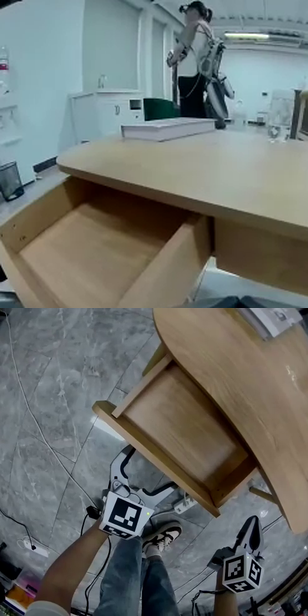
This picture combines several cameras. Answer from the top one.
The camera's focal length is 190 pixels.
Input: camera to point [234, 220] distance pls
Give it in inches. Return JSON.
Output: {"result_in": 5.9}
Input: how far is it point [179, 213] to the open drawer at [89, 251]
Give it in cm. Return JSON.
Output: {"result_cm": 16.4}
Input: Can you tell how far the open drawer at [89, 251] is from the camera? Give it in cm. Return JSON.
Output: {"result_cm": 29.5}
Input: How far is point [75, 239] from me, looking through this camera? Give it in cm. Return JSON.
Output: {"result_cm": 33.1}
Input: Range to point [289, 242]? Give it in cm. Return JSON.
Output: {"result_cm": 14.3}
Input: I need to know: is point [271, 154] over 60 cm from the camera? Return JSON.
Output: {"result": false}
